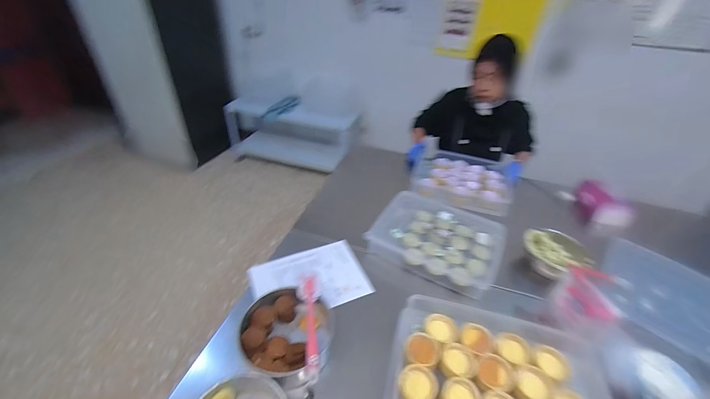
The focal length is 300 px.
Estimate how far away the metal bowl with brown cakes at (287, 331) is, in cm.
69.3
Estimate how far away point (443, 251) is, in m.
0.911
